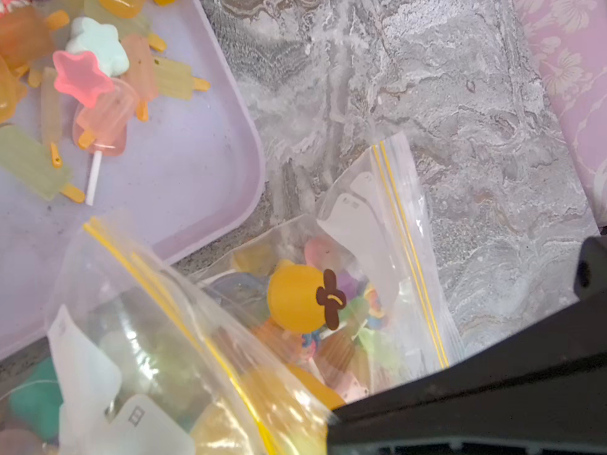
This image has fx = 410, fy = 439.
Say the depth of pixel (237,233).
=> 20.1 centimetres
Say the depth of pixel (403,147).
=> 24.6 centimetres
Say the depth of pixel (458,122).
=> 35.0 centimetres
